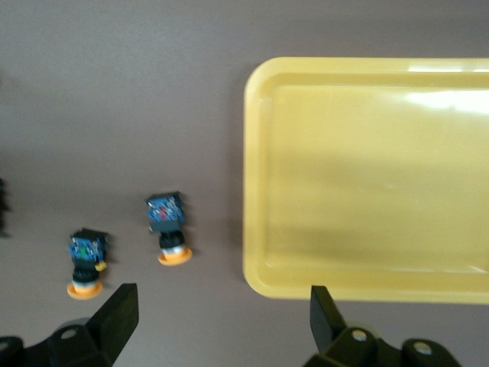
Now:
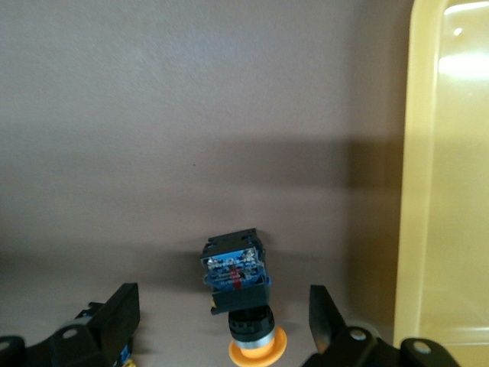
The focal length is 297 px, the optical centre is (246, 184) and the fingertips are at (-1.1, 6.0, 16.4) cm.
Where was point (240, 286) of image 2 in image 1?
[164, 219]
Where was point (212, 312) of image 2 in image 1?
[150, 232]
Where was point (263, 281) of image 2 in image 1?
[177, 217]
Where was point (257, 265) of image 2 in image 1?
[174, 208]
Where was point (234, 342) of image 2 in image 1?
[161, 251]
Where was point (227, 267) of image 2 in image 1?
[158, 208]
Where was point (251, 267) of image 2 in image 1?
[171, 209]
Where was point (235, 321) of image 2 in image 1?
[161, 238]
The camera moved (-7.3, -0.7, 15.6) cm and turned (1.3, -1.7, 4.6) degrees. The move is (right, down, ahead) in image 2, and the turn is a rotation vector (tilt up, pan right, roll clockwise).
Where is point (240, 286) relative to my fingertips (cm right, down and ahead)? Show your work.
In image 1: (164, 219)
Lens distortion: small
With the camera's turn undone = (164, 219) rotated by (-1.3, 1.7, -4.6) degrees = (176, 232)
Parallax in x = 176 − 240 = -64 px
Pixels from centre = 176 − 246 = -70 px
Depth = (focal length × move right − pixels from centre × move ahead) / parallax = (297 × (-7.3) − (-70) × 15.6) / (-64) = (-2168.1 − (-1092)) / (-64) = -1076.1 / (-64) = 16.8 cm
Right of the camera = (x − centre x) × depth / focal length = (240 − 246) × 16.8 / 297 = -0.3 cm
Down from the camera = (y − centre y) × depth / focal length = (286 − 184) × 16.8 / 297 = 5.8 cm
Offset = (right, down, depth) − fingertips = (-0.3, 5.8, 16.8) − (-1.1, 6.0, 16.4) = (0.8, -0.2, 0.4) cm
Would closing now pinch that exact spot? maybe
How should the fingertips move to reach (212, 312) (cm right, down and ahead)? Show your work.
In image 1: (150, 232)
Lens distortion: small
With the camera's turn undone = (150, 232) rotated by (-1.3, 1.7, -4.6) degrees = (164, 246)
Parallax in y = 246 − 312 = -66 px
Pixels from centre = 246 − 184 = 62 px
Depth = (focal length × move down − pixels from centre × move ahead) / parallax = (297 × (-0.7) − 62 × 15.6) / (-66) = (-207.9 − 967.2) / (-66) = -1175.1 / (-66) = 17.8 cm
Right of the camera = (x − centre x) × depth / focal length = (212 − 246) × 17.8 / 297 = -2.0 cm
Down from the camera = (y − centre y) × depth / focal length = (312 − 184) × 17.8 / 297 = 7.7 cm
Offset = (right, down, depth) − fingertips = (-2.0, 7.7, 17.8) − (-1.1, 6.0, 16.4) = (-0.9, 1.7, 1.4) cm
Would closing now pinch that exact spot? no
